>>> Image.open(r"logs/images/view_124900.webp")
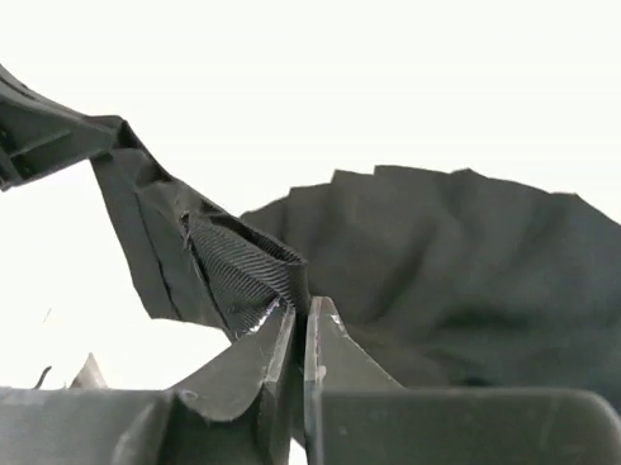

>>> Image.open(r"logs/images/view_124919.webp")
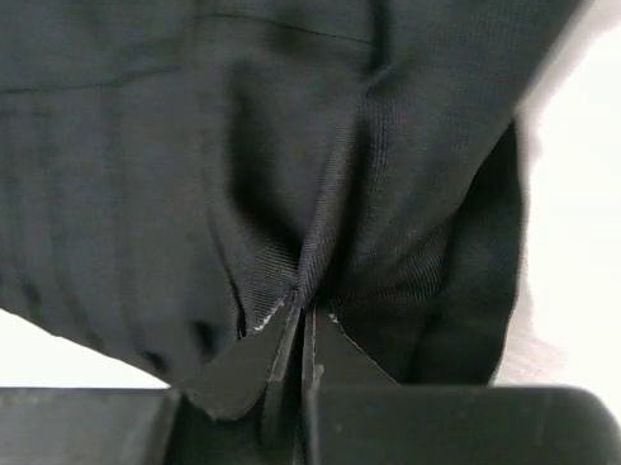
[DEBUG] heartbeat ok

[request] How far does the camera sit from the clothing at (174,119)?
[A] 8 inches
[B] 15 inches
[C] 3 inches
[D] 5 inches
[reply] [A]
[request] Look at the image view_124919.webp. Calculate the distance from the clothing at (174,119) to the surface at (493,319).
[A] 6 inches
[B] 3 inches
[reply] [A]
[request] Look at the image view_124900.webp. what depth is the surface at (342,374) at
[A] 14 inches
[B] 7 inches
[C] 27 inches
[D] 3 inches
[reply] [D]
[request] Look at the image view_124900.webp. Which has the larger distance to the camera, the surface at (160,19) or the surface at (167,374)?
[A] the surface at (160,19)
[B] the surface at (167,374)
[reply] [A]
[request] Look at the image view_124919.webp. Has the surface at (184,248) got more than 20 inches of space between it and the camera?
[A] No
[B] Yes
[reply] [A]
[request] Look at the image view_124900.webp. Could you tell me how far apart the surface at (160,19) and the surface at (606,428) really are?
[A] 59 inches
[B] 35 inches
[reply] [B]
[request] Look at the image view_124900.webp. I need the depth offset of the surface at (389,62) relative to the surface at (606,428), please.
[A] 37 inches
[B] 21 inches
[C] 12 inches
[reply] [B]
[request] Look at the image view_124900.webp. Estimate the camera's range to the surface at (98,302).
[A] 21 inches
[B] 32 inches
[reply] [B]
